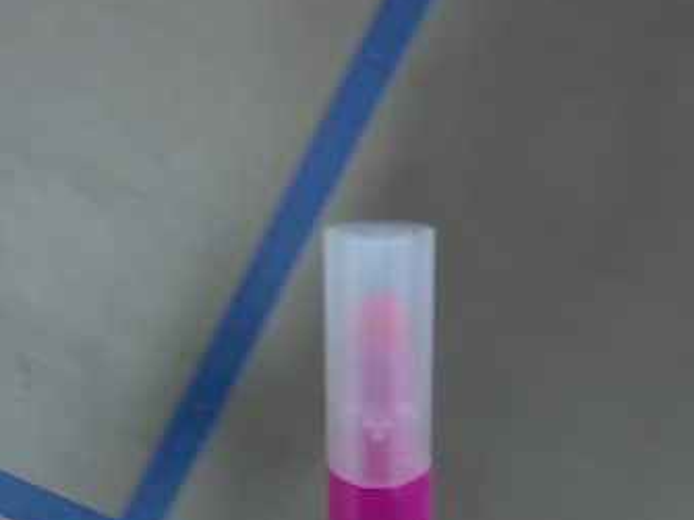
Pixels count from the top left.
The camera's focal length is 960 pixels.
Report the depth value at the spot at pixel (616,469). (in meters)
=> 0.241 m.
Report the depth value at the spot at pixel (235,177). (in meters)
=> 0.218 m.
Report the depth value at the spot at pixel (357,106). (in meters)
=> 0.219 m.
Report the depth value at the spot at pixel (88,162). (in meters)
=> 0.213 m.
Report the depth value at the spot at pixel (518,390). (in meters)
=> 0.235 m.
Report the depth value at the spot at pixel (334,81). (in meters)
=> 0.218 m.
